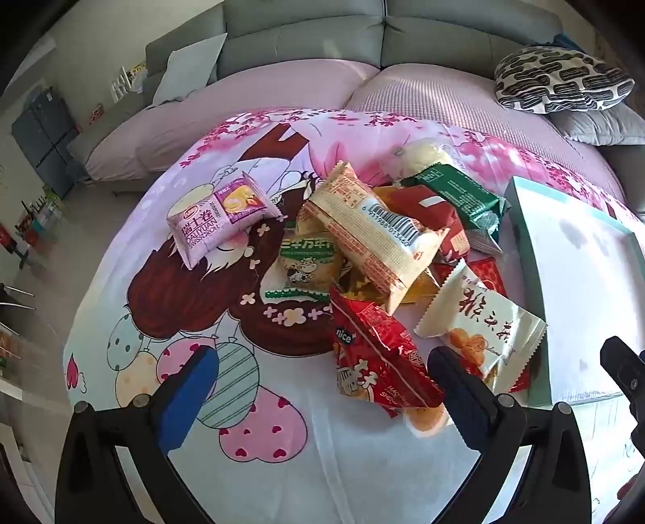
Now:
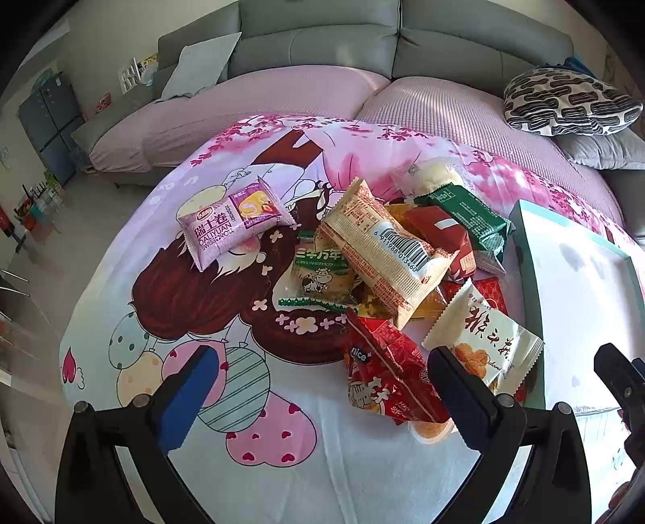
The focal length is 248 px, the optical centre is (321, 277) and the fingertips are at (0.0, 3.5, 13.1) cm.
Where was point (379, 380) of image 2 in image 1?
[366, 363]
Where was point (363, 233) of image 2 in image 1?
[350, 209]
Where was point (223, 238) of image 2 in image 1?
[210, 235]
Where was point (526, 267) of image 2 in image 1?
[524, 245]
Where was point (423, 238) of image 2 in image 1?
[411, 216]
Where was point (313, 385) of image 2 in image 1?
[302, 377]
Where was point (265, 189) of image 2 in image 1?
[250, 183]
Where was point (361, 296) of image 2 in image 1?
[349, 284]
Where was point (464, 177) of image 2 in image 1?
[453, 156]
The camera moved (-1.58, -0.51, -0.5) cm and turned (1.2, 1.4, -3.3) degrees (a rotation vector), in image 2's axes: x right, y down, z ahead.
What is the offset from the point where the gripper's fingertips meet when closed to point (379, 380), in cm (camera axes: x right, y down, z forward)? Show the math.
In image 1: (366, 363)
Lens distortion: too large to triangulate
Depth by eye ~ 12.0 cm
Right of the camera ~ 3.1 cm
Down from the camera ~ 5.4 cm
Offset = (right, down, depth) - fingertips = (3.1, 5.4, 12.0) - (0.0, 3.5, 13.1) = (3.1, 1.9, -1.1) cm
Would closing now pinch that exact spot? maybe
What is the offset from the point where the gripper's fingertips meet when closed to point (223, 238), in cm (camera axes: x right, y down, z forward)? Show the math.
In image 1: (210, 235)
Lens distortion: too large to triangulate
Depth by eye ~ 21.4 cm
Right of the camera ~ -9.0 cm
Down from the camera ~ -3.6 cm
Offset = (right, down, depth) - fingertips = (-9.0, -3.6, 21.4) - (0.0, 3.5, 13.1) = (-9.0, -7.1, 8.3) cm
Would closing now pinch that exact spot? no
